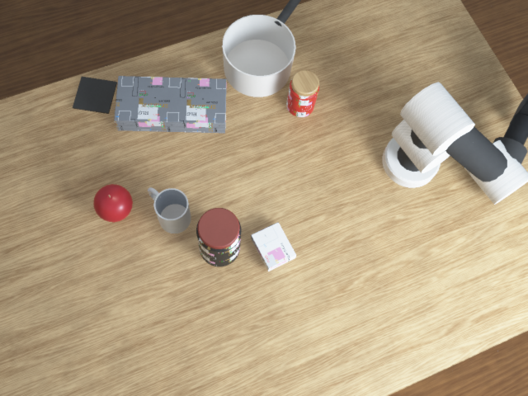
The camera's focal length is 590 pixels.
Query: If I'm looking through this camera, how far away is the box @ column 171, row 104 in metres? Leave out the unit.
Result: 1.36
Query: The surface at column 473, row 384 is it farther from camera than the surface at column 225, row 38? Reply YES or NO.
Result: YES
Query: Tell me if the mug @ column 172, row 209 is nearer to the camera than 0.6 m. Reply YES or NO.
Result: NO
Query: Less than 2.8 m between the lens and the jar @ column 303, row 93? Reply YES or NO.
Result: YES
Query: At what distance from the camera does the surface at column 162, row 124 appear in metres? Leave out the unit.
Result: 1.36
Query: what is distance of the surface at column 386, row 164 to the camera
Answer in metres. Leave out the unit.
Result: 1.36
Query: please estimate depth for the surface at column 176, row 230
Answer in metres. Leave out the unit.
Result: 1.29
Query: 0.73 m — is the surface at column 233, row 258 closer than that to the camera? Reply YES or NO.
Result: NO
